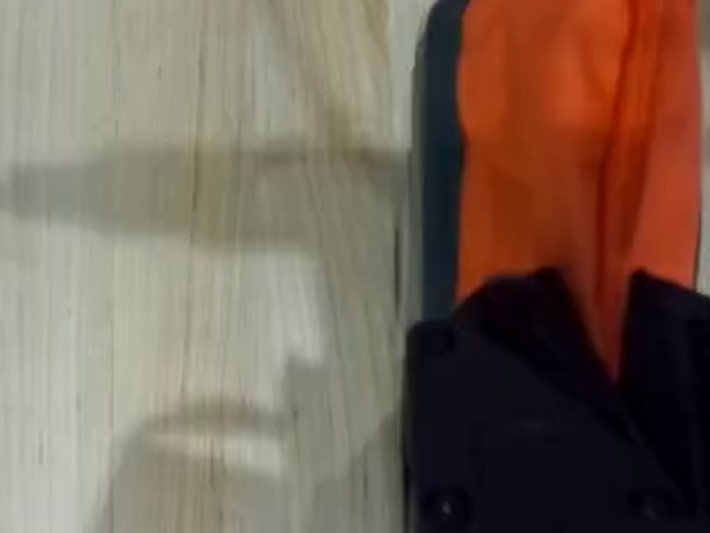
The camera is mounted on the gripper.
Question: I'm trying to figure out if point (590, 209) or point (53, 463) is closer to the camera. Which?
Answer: Point (590, 209).

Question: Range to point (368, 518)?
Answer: 271 millimeters.

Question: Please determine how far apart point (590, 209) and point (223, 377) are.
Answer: 139 millimeters.

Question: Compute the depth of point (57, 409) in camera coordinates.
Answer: 270 millimeters.

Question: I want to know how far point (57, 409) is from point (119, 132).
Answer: 91 millimeters.

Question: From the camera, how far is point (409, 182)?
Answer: 273 millimeters.

